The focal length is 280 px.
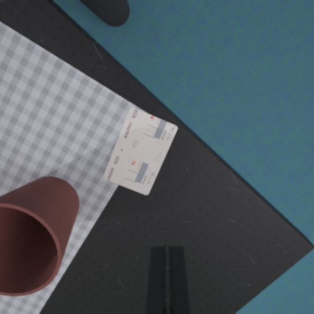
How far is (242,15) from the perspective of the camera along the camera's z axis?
809 millimetres

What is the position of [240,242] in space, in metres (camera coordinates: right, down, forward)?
(0.101, 0.103, 0.332)

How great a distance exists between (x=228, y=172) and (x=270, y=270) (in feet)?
0.472

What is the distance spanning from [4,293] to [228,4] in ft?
2.820

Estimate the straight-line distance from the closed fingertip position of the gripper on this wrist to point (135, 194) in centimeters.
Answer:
22.0

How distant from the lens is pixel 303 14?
2.632 feet

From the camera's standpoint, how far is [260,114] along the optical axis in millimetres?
888

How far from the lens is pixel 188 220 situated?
32.6 centimetres

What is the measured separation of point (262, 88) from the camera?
865 mm

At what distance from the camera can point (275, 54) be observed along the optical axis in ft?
2.740

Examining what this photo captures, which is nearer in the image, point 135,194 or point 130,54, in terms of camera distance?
point 135,194

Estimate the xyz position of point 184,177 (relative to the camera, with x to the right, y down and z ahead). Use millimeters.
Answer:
(31, 23, 311)

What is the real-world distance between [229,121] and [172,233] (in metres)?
0.641

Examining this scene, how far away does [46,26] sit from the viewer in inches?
10.70

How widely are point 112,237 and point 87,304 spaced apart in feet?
0.342

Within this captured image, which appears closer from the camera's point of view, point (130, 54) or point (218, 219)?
point (218, 219)

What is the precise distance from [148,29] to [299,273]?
3.401ft

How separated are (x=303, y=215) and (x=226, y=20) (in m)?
0.715

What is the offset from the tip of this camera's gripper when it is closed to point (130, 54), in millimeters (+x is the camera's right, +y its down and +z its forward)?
(-85, -348, 750)

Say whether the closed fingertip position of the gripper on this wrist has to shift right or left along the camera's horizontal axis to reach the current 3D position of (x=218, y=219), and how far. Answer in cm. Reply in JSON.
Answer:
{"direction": "right", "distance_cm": 6.9}

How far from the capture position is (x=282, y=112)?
0.883 metres

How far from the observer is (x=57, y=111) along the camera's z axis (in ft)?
0.964

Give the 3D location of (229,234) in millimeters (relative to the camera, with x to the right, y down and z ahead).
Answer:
(87, 93, 329)
